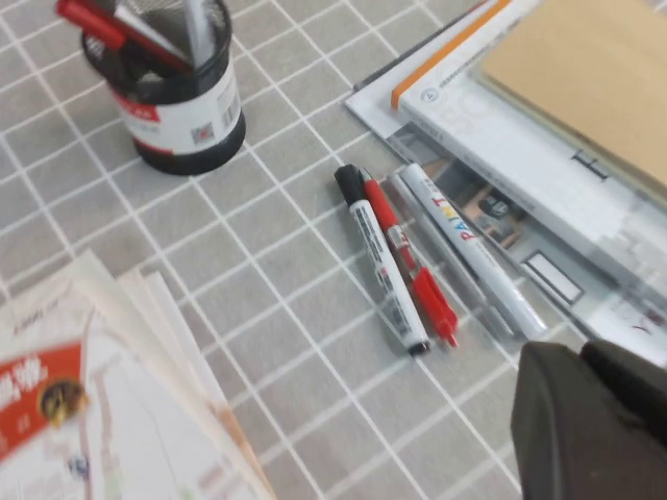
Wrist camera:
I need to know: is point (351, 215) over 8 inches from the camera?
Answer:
Yep
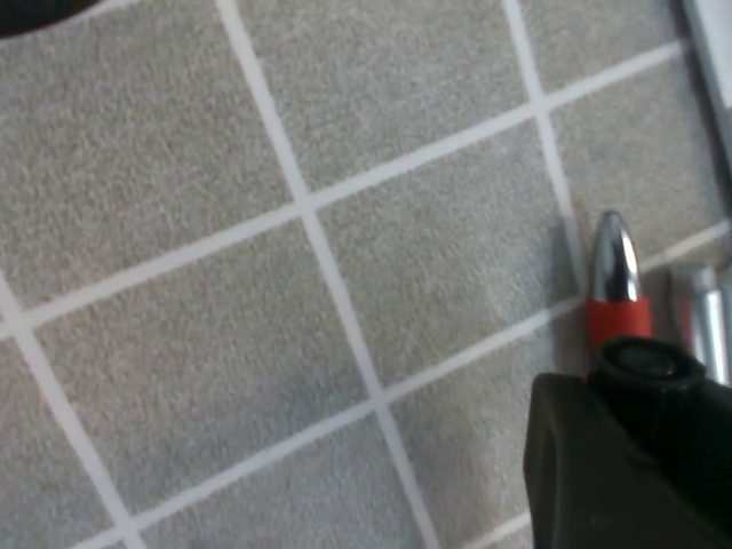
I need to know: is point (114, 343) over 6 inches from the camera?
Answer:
Nope
